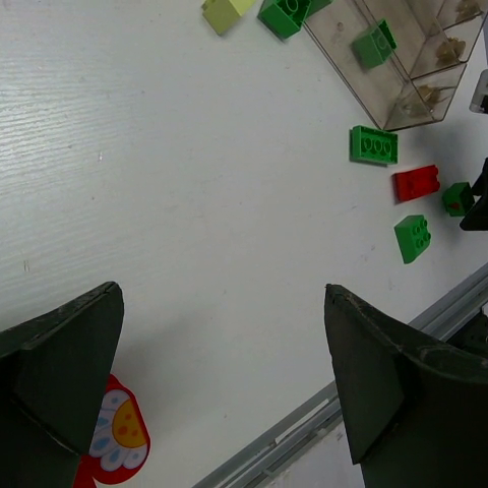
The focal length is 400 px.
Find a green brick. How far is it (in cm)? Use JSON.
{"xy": [283, 15], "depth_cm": 32.0}
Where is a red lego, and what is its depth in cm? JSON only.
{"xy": [414, 183], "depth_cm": 43.3}
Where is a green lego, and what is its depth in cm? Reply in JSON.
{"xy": [414, 238], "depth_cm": 43.8}
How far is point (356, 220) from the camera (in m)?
0.41
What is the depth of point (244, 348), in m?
0.33
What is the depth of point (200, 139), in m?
0.30
